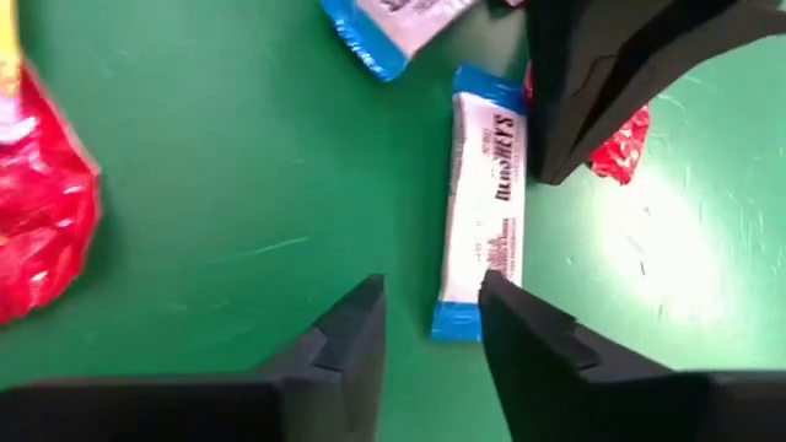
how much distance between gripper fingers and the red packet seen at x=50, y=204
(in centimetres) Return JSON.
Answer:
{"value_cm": 9.5}
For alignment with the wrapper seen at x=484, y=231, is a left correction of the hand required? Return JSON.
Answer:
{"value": false}
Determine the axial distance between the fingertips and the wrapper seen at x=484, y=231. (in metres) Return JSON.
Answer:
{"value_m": 0.028}
